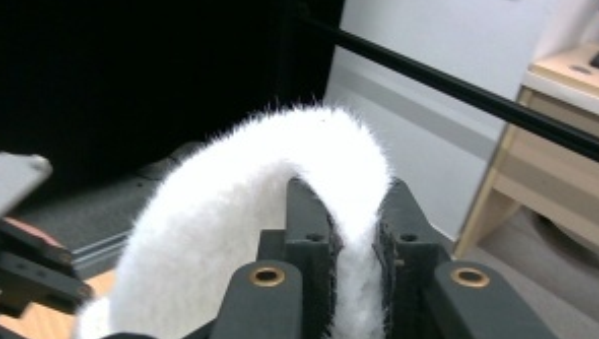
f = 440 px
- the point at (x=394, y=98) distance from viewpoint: 5.1 ft.
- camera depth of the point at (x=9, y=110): 4.2 ft.
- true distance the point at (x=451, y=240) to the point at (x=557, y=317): 1.3 ft.
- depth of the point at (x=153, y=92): 5.2 ft.
